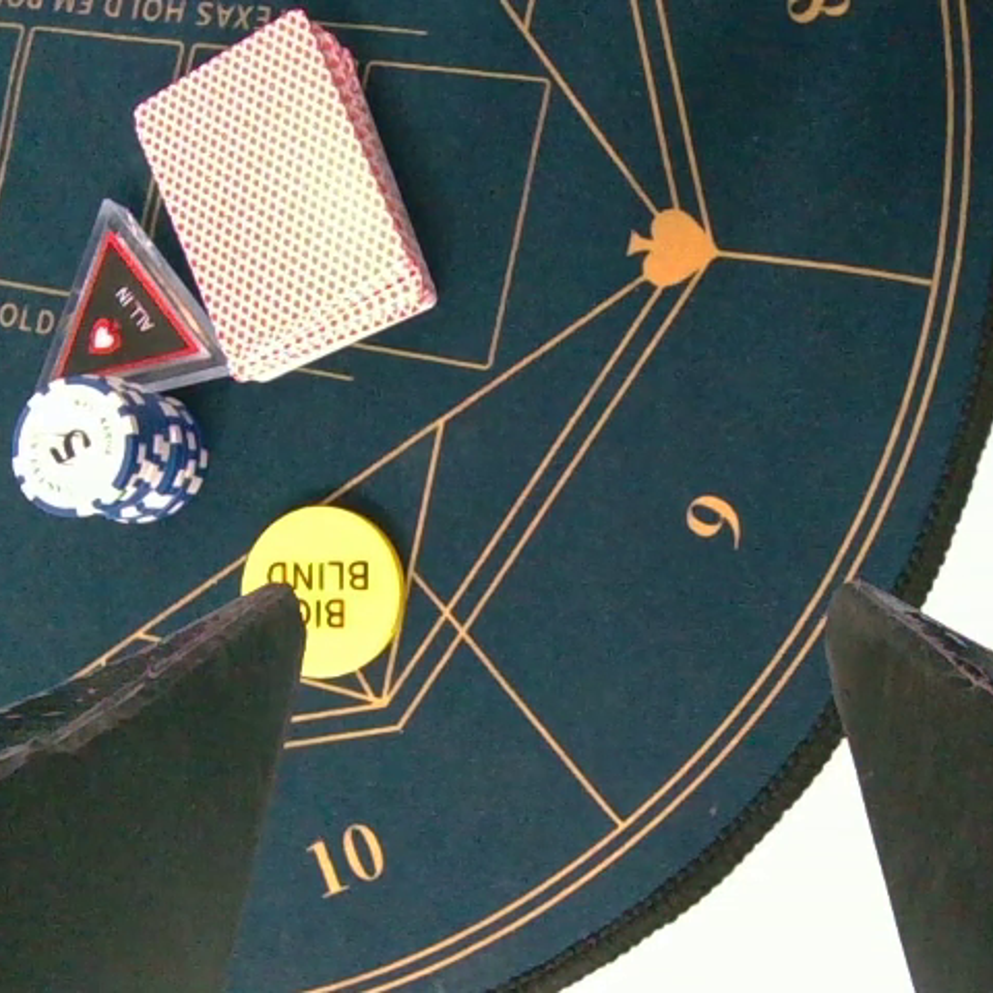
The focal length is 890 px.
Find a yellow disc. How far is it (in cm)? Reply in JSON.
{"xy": [325, 590], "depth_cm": 26.1}
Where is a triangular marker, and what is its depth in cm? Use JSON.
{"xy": [125, 311], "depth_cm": 27.7}
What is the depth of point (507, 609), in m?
0.26
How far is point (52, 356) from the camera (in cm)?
28.3
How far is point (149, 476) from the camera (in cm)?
25.7
